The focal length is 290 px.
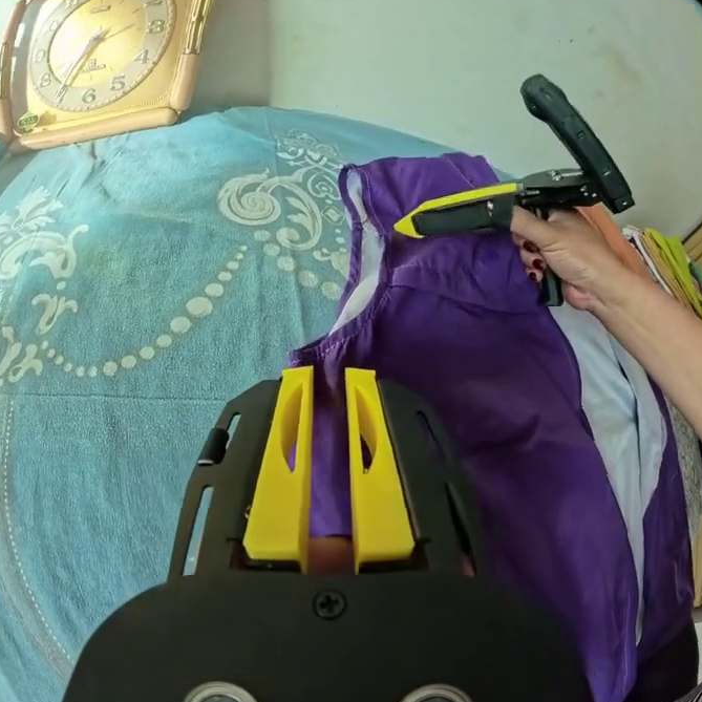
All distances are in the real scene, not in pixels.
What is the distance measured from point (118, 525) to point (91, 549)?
0.090 ft

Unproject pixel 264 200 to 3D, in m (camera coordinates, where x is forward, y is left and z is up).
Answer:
(0.308, 0.095, 0.174)

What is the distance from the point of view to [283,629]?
0.037m

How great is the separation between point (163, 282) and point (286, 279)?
4.37 inches

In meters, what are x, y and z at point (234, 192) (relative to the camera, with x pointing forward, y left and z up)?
(0.302, 0.131, 0.187)

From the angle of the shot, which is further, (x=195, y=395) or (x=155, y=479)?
(x=195, y=395)

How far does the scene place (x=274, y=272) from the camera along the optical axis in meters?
0.260

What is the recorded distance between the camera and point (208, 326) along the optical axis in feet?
0.704

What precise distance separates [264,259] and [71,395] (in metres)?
0.202

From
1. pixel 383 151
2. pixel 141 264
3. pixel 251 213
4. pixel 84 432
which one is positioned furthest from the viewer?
pixel 383 151

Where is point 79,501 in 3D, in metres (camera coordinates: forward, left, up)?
(0.123, 0.177, -0.093)

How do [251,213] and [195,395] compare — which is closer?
[195,395]

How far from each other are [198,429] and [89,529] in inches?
4.13

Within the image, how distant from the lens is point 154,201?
26.3 cm

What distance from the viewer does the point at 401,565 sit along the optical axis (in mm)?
58

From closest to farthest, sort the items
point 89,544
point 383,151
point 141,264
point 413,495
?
point 413,495 < point 89,544 < point 141,264 < point 383,151

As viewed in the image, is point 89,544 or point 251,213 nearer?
point 89,544

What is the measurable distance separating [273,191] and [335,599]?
0.377m

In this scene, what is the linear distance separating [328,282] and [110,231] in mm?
236

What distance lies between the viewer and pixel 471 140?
0.584 meters

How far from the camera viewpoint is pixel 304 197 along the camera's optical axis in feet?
1.081

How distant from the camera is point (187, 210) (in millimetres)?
269

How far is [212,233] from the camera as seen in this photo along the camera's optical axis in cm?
26.3
